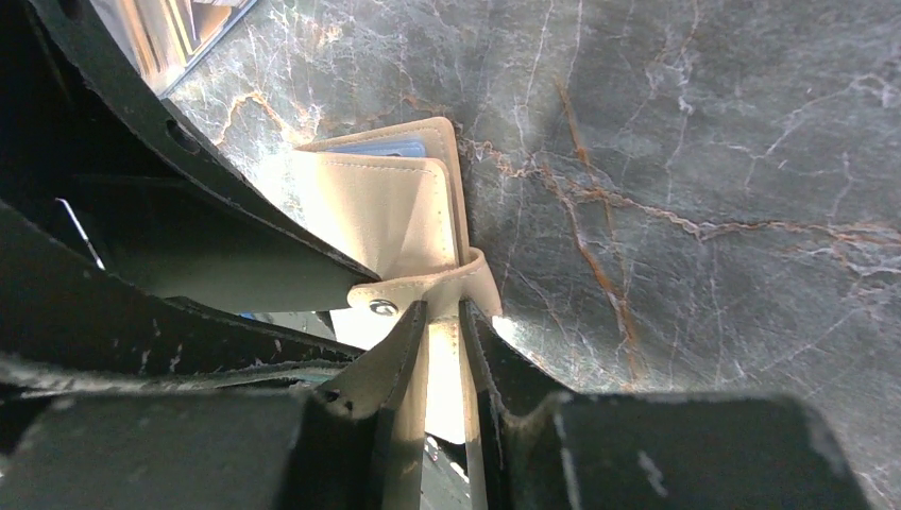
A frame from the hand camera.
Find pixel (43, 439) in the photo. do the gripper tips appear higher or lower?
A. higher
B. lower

A

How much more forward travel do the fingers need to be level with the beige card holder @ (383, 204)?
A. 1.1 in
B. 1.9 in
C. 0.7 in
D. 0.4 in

A

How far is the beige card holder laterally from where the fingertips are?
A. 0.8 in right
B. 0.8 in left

B

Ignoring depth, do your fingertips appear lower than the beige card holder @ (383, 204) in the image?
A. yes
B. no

A

